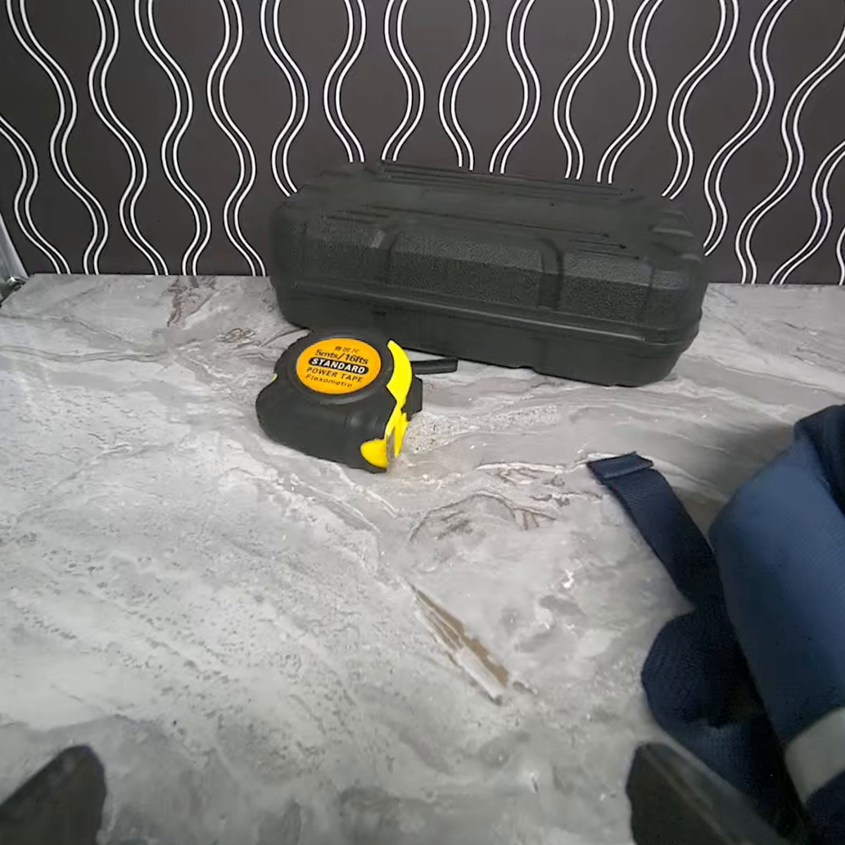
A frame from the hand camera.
**To point directly at the black ribbed hard case at 491,264, which way does the arm need to shift in the wrist camera view, upward or downward?**
Up.

**left/right distance from the fingertips to the black ribbed hard case at 491,264
No need to be exact.**
Right by 0.06 m.

**Is the yellow-black tape measure at 339,399 sitting left or right of the fingertips?**
Left.

**how far ahead along the gripper direction is the black ribbed hard case at 491,264
No need to be exact.**
0.25 m.

